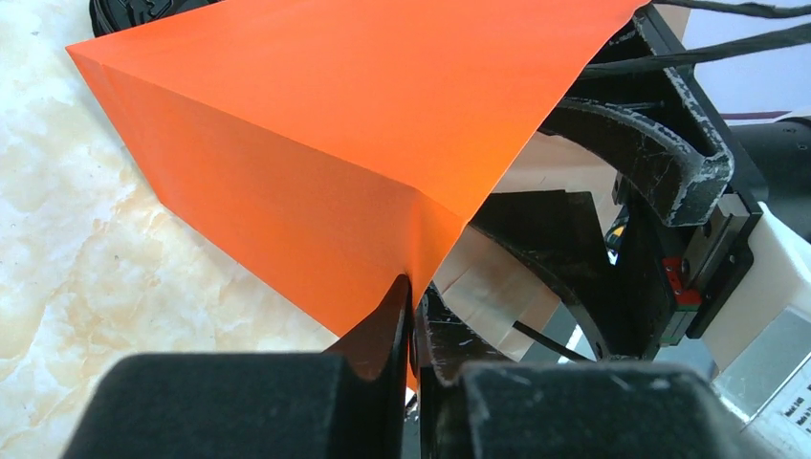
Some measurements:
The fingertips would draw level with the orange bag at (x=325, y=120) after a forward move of 2.9 centimetres.
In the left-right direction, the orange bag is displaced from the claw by 2.8 centimetres to the left.
